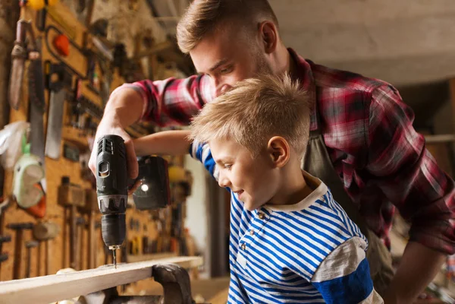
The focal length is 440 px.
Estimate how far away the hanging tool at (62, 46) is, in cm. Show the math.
Edge pixels: (61, 33), (61, 56)
Physical size parallel to the image plane ≈ 12.3 cm
Apparent size = 56 - 33 = 23 px
Distance = focal length × physical size / apparent size = 440 × 12.3 / 23 = 235.3 cm
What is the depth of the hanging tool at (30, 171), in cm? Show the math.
Edge pixels: (24, 134), (23, 208)
Physical size parallel to the image plane ≈ 32.6 cm
Apparent size = √((24 - 23)² + (208 - 134)²) = 74 px
Distance = focal length × physical size / apparent size = 440 × 32.6 / 74 = 193.8 cm
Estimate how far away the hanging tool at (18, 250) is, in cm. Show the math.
Edge pixels: (12, 222), (19, 277)
Physical size parallel to the image plane ≈ 25.1 cm
Apparent size = √((19 - 12)² + (277 - 222)²) = 55 px
Distance = focal length × physical size / apparent size = 440 × 25.1 / 55 = 200.8 cm
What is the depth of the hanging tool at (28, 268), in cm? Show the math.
Edge pixels: (30, 240), (30, 277)
Physical size parallel to the image plane ≈ 17.0 cm
Apparent size = 277 - 240 = 37 px
Distance = focal length × physical size / apparent size = 440 × 17.0 / 37 = 202.2 cm
